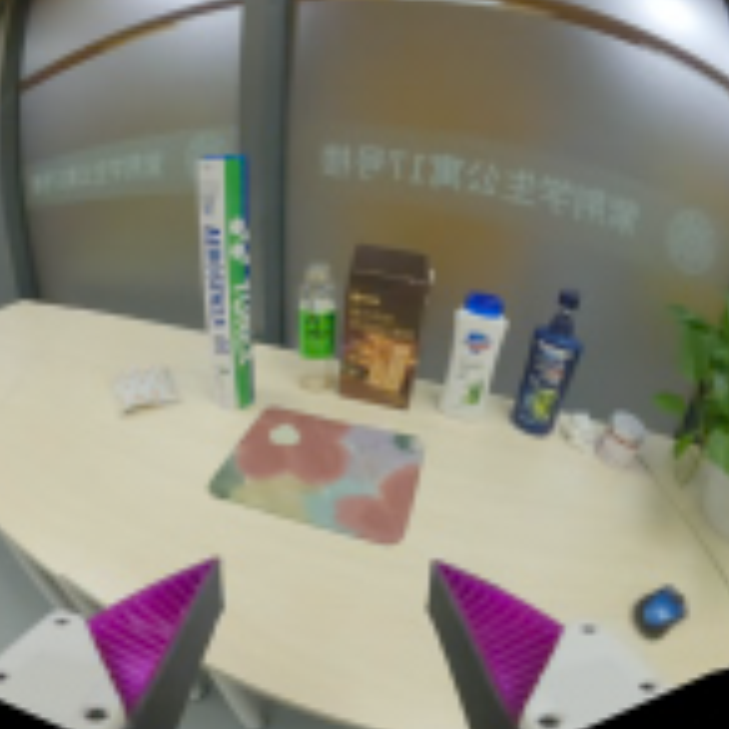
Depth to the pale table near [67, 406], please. Roughly 636 mm from the viewpoint.
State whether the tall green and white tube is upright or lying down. Standing upright
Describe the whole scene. A pale wooden table stands in front of frosted glass panels with faint writing on them. On it are a tall green and white tube, several bottles, a brown box, a floral mat, a small dark mouse-like object and a few small items, with a leafy green plant at the right. Two gripper fingers with magenta pads reach in from the bottom.
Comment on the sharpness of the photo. The photo is rather blurry and low in resolution, so small print is hard to read.
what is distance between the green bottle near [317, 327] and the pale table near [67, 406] Around 464 mm.
